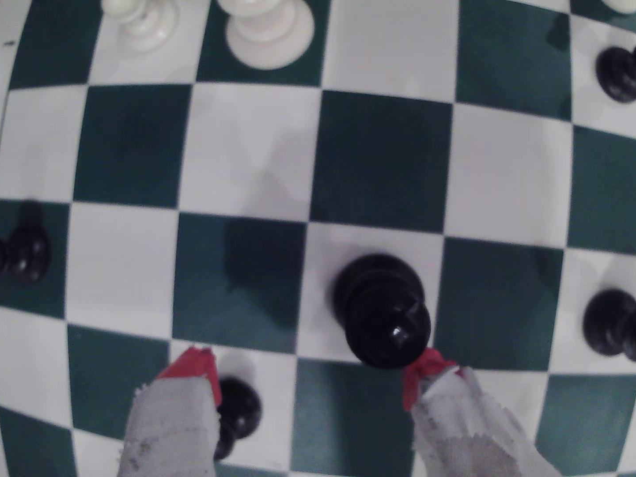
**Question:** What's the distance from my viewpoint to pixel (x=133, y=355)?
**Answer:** 15.3 centimetres

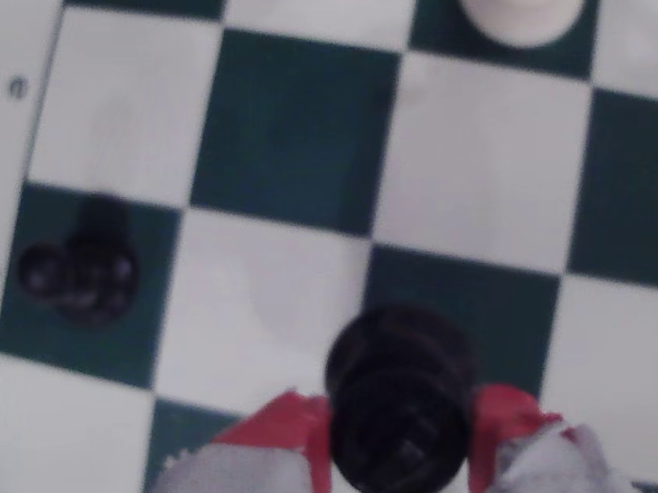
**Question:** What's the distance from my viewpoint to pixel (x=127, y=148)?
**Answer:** 19.4 centimetres

